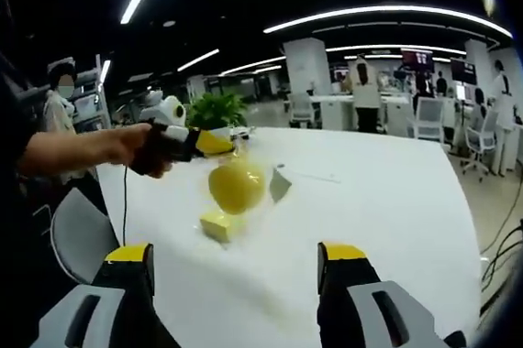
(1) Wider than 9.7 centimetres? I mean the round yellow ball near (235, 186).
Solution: No
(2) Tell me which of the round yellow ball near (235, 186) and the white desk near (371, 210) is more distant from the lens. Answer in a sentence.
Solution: Seen from the camera, of the round yellow ball near (235, 186) and the white desk near (371, 210) the further one is the white desk.
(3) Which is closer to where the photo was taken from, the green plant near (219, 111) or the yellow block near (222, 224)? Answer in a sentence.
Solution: From the camera's viewpoint, the closer of the green plant near (219, 111) and the yellow block near (222, 224) is the yellow block.
